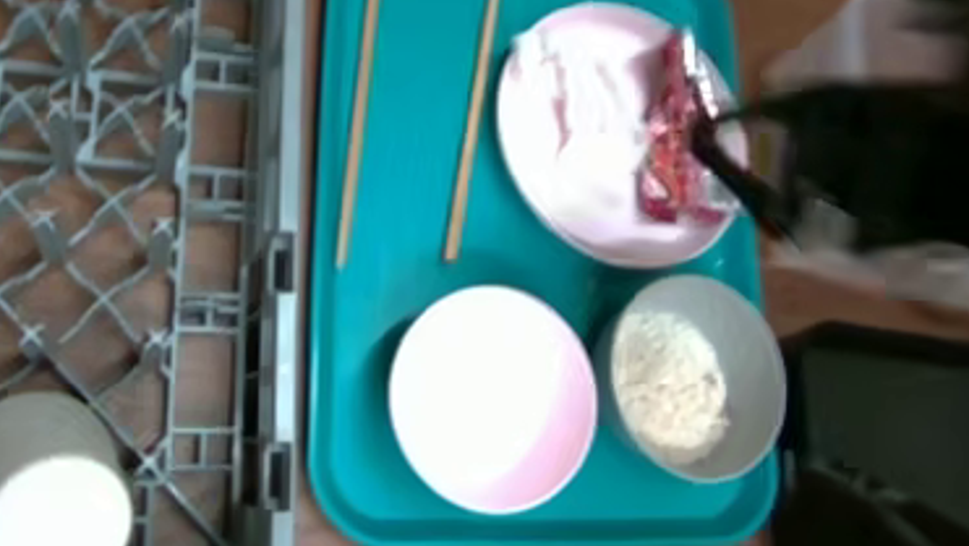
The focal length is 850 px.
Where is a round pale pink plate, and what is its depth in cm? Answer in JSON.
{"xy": [492, 372], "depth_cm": 48.9}
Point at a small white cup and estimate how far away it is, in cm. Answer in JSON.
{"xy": [37, 442], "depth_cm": 34.1}
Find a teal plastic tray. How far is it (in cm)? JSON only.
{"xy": [630, 508], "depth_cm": 51.3}
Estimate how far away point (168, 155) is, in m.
0.468
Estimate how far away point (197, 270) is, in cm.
47.3
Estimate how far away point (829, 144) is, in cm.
31.7
